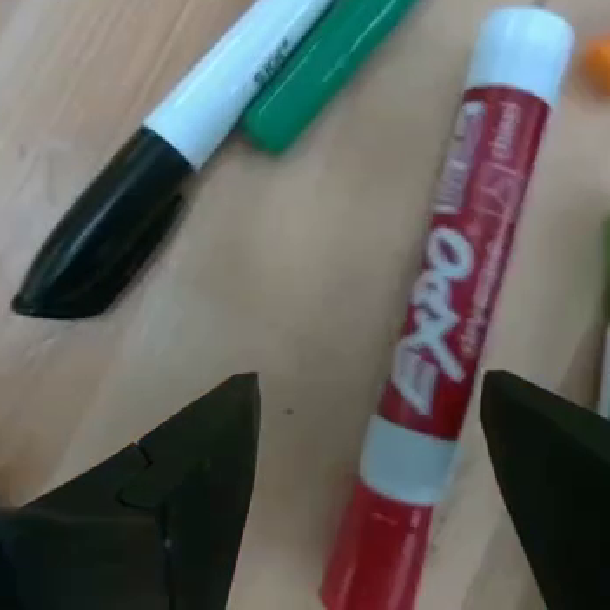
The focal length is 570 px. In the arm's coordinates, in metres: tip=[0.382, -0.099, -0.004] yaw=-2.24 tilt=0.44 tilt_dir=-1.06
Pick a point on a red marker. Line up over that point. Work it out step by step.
Red marker: at (435, 384)
Where the gripper would land: (377, 400)
Gap right in the image ≈ 0.008 m
Gap up in the image ≈ 0.003 m
Image right, in the arm's axes = (cos(yaw), sin(yaw)) = (cos(-2.24), sin(-2.24)) = (-0.620, -0.784)
Image up, in the arm's axes = (-sin(yaw), cos(yaw)) = (0.784, -0.620)
Move = gap right * image right + gap up * image up = 0.008 * (-0.620, -0.784) + 0.003 * (0.784, -0.620) = (-0.003, -0.008) m
Goal = tip + move = (0.382, -0.099) + (-0.003, -0.008) = (0.379, -0.107) m
Distance to move = sqrt((-0.003)^2 + (-0.008)^2) = 0.009 m
Lined up already (within 0.02 m)? 0.009 < 0.02, so yes
